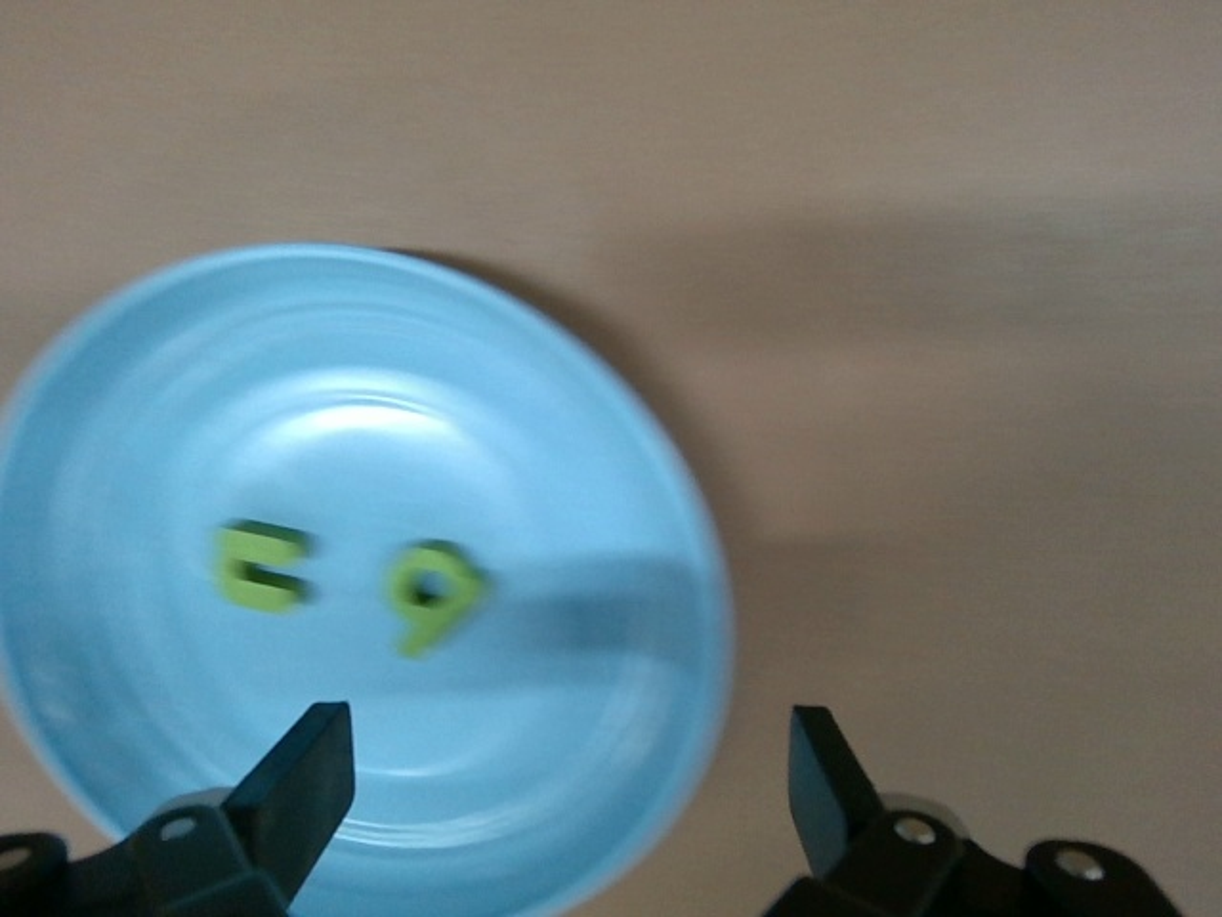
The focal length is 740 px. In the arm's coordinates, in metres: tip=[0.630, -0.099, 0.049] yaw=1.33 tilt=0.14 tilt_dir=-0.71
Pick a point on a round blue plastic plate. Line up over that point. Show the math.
Round blue plastic plate: at (287, 453)
Going straight down, the gripper lands at: (590, 652)
Gap right in the picture ≈ -0.083 m
Gap up in the picture ≈ 0.057 m
Picture right, in the arm's axes = (cos(yaw), sin(yaw)) = (cos(1.33), sin(1.33)) = (0.238, 0.971)
Picture up, in the arm's axes = (-sin(yaw), cos(yaw)) = (-0.971, 0.238)
Move = gap right × picture right + gap up × picture up = -0.083 × (0.238, 0.971) + 0.057 × (-0.971, 0.238) = (-0.075, -0.067) m
Goal = tip + move = (0.630, -0.099) + (-0.075, -0.067) = (0.555, -0.166) m
Length of the move = √((-0.075)² + (-0.067)²) = 0.101 m
Already lined up (within 0.02 m)? 0.101 ≥ 0.02, so no
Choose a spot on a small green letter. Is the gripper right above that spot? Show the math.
Small green letter: at (249, 545)
Going straight down, the gripper lands at: (590, 652)
Gap right in the picture ≈ -0.094 m
Gap up in the picture ≈ 0.032 m
Picture right, in the arm's axes = (cos(yaw), sin(yaw)) = (cos(1.33), sin(1.33)) = (0.238, 0.971)
Picture up, in the arm's axes = (-sin(yaw), cos(yaw)) = (-0.971, 0.238)
Move = gap right × picture right + gap up × picture up = -0.094 × (0.238, 0.971) + 0.032 × (-0.971, 0.238) = (-0.053, -0.084) m
Goal = tip + move = (0.630, -0.099) + (-0.053, -0.084) = (0.577, -0.183) m
Length of the move = √((-0.053)² + (-0.084)²) = 0.099 m
Lined up (within 0.02 m)? 0.099 ≥ 0.02, so no
